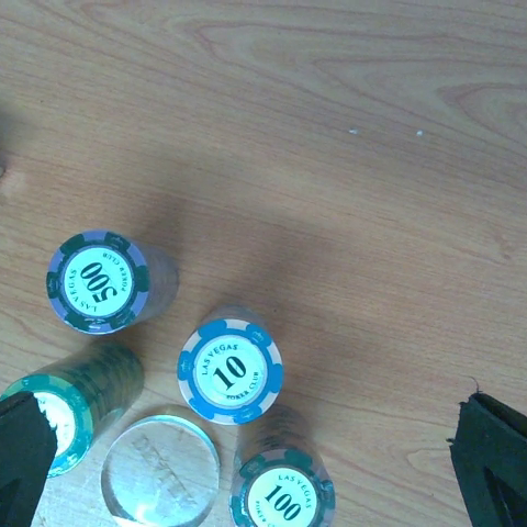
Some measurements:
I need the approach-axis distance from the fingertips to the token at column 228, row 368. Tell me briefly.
Roughly 5.8 cm.

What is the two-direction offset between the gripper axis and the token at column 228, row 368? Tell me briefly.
Move the gripper 0.8 cm left and 3.4 cm down.

